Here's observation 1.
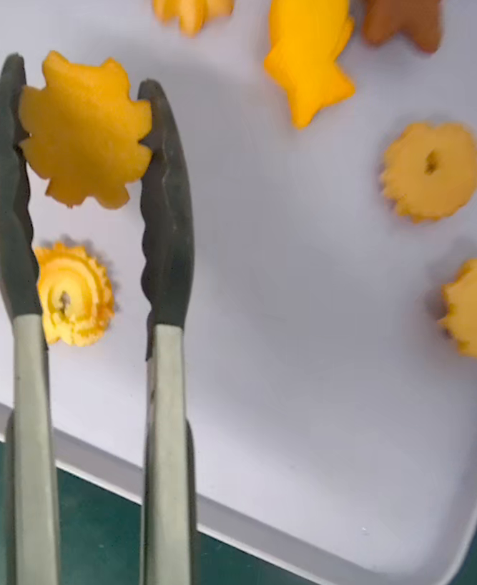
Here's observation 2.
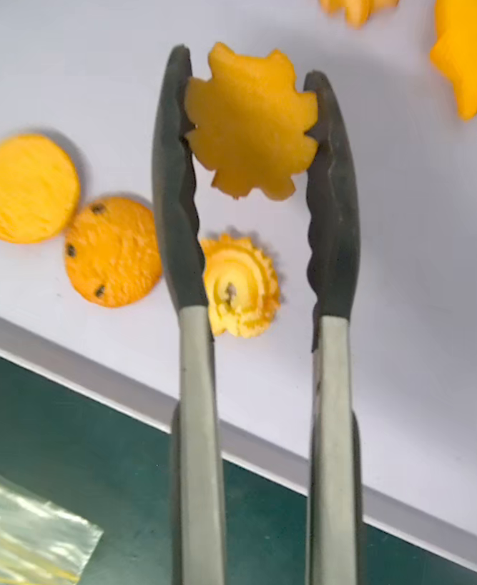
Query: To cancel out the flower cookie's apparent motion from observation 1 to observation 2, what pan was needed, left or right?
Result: right
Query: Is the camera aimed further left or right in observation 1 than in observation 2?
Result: right
